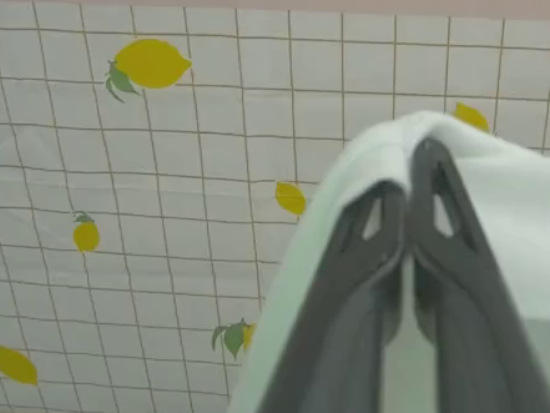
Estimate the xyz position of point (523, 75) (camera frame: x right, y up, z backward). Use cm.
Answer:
(23.2, 12.3, -54.5)

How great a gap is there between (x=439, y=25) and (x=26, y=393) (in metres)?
0.720

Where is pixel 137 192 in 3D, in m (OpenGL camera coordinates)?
(-0.146, 0.018, -0.703)

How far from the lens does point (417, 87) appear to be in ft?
1.883

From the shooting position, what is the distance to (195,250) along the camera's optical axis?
2.383 feet

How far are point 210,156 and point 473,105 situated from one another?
0.276m

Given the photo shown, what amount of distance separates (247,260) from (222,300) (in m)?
0.067

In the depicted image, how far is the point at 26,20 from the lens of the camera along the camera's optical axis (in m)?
0.628

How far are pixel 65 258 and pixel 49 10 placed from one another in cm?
29.2

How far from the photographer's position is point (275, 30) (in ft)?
1.893

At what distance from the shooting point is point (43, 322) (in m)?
0.832

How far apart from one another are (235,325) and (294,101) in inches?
11.66

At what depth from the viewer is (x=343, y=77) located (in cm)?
58.5

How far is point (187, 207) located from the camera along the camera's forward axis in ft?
2.296

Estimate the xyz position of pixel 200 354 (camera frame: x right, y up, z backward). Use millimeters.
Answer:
(-88, -177, -806)

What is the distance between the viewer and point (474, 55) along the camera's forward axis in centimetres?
54.6

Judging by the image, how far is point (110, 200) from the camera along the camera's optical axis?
2.349 ft
